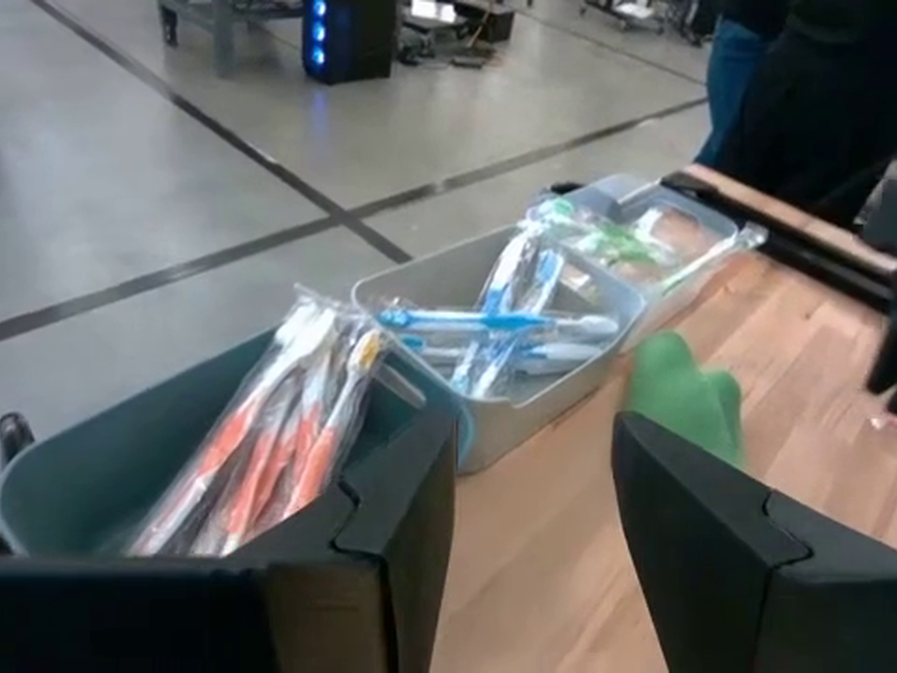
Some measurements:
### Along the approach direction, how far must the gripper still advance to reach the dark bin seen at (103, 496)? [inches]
6.4 in

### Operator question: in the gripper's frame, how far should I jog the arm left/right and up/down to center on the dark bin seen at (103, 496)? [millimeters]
Left: 204 mm, down: 123 mm

